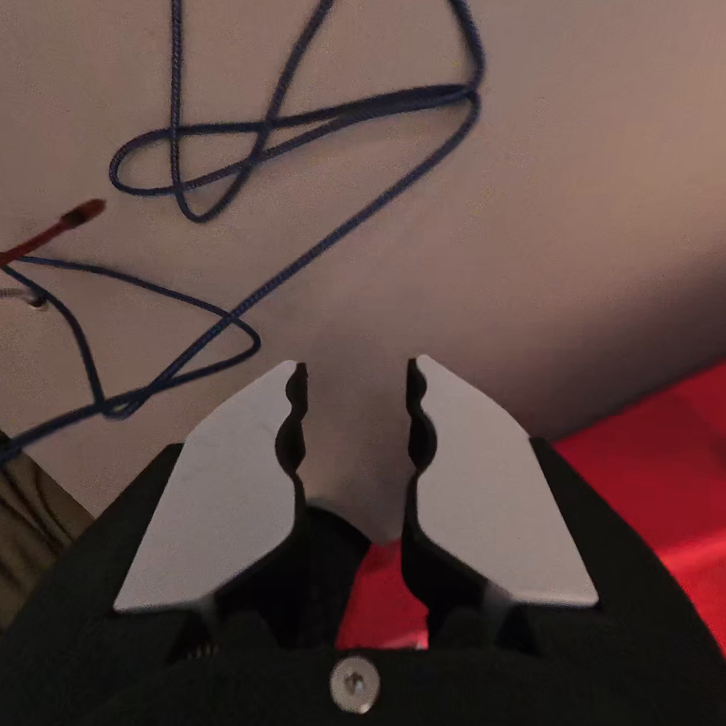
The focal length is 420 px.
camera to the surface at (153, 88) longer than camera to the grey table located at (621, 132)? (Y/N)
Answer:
Y.
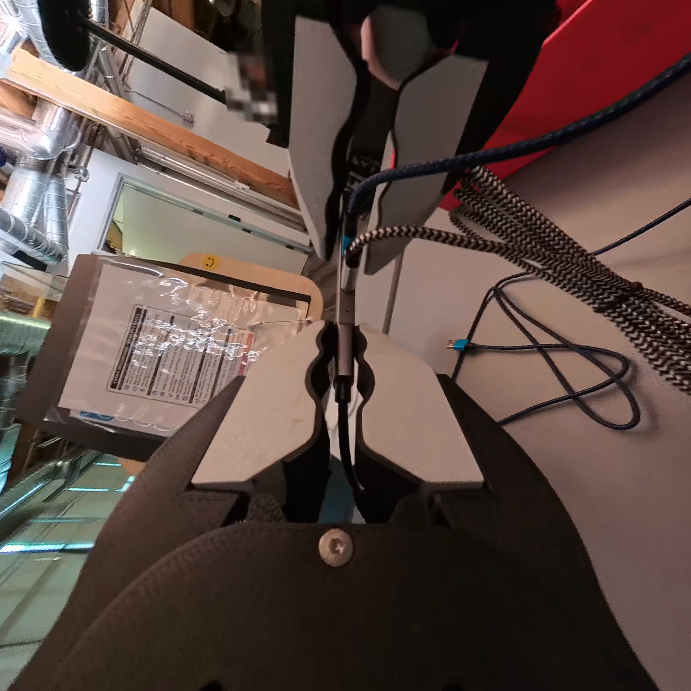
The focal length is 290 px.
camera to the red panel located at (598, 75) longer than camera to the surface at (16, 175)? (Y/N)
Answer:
N.
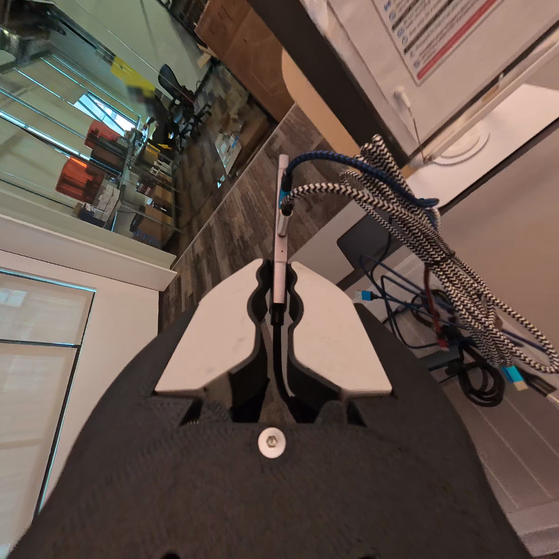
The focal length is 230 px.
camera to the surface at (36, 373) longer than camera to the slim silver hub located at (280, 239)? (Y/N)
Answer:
Y.
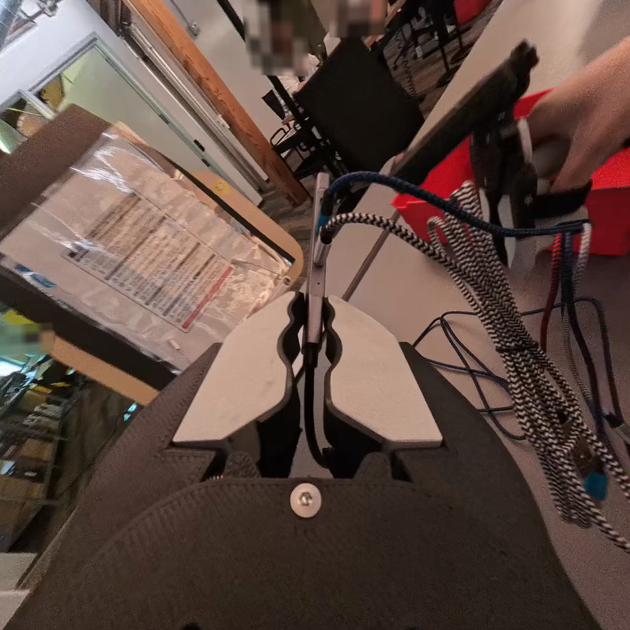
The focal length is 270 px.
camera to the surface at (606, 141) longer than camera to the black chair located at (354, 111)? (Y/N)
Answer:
N.
